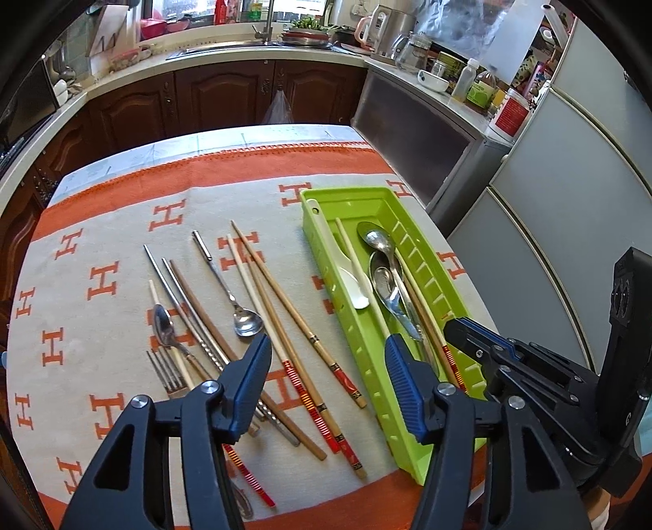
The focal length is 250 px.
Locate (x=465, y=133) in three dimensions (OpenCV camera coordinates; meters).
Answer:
(0.363, -0.369, 0.492)

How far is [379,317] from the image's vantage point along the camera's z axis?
0.753 feet

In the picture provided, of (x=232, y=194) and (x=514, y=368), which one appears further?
(x=232, y=194)

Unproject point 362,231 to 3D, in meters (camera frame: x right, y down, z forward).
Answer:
(0.044, -0.053, 0.290)

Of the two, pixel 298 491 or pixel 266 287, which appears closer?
pixel 298 491

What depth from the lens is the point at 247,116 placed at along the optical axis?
793 millimetres

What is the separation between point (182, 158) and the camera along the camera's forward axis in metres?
0.330

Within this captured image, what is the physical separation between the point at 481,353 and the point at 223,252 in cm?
24.9

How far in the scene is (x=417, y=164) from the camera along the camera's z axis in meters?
0.691

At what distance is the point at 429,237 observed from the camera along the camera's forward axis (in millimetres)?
328

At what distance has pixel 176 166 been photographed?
311 mm

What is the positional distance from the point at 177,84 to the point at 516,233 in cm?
110.8

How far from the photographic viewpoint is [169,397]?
0.164 metres

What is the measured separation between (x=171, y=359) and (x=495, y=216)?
68.2 cm

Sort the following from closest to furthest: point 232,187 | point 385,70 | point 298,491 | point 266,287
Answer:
1. point 298,491
2. point 266,287
3. point 232,187
4. point 385,70

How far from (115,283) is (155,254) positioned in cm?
6.0

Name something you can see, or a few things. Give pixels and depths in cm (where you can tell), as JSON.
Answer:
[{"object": "fork", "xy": [167, 373], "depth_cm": 17.5}, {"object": "white ceramic spoon", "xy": [351, 281]}, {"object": "sink", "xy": [234, 45]}, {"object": "grey fridge", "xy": [571, 204]}, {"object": "small spoon", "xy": [163, 326], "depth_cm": 18.6}, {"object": "long metal spoon", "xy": [247, 322], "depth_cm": 21.0}]

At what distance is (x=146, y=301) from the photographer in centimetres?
20.3
